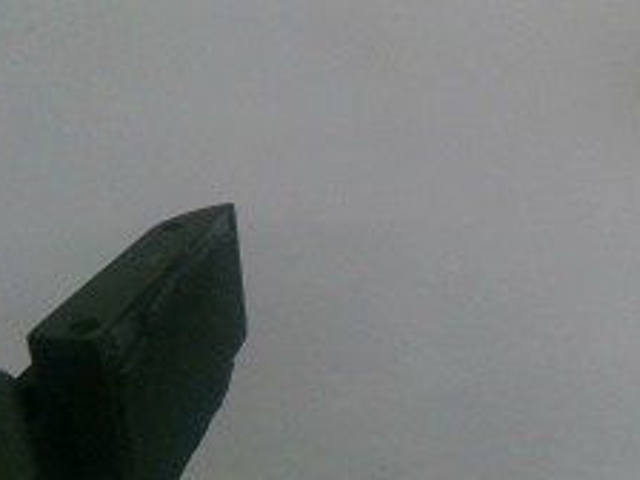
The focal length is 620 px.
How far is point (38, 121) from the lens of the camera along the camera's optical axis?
210 mm

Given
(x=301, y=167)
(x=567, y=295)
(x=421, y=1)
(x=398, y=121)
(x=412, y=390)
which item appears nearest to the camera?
(x=412, y=390)

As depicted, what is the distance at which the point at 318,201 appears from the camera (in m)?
0.20

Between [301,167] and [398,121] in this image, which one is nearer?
[301,167]

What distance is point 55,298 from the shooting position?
0.553 feet

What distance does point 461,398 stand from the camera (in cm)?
16.0

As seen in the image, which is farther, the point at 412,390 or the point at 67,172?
the point at 67,172

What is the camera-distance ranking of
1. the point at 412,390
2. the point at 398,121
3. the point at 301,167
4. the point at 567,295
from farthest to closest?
the point at 398,121, the point at 301,167, the point at 567,295, the point at 412,390

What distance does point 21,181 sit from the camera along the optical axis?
0.19 m

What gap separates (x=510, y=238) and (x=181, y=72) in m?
0.13

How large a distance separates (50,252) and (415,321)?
0.325 feet

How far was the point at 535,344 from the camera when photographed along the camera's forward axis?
0.567ft

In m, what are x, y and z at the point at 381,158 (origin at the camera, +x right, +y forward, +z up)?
(0.022, 0.217, 0.029)

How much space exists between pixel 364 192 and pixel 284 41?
0.09m

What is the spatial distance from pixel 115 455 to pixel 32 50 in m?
0.20

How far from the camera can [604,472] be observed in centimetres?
14.9

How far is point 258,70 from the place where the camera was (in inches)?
9.49

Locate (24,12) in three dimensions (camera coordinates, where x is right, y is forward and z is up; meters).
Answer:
(-0.106, 0.246, 0.083)

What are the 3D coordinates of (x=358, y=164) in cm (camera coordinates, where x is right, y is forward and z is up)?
(1.4, 21.3, 2.6)

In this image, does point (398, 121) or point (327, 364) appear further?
point (398, 121)

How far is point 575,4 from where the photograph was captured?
0.31 m

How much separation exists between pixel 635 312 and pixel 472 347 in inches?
2.32

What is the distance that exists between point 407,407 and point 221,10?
185 mm
